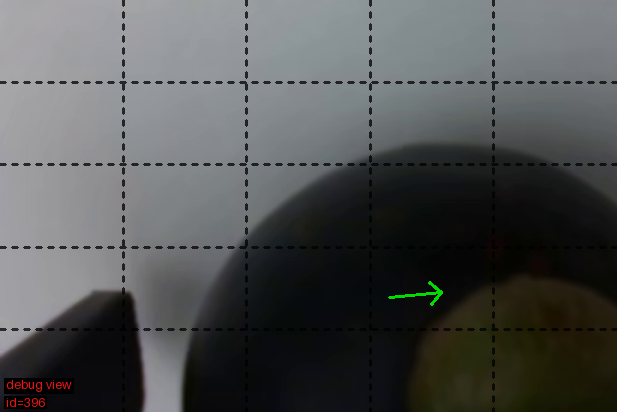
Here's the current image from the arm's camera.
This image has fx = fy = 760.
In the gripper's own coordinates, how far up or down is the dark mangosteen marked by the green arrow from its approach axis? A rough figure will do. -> 2 cm up
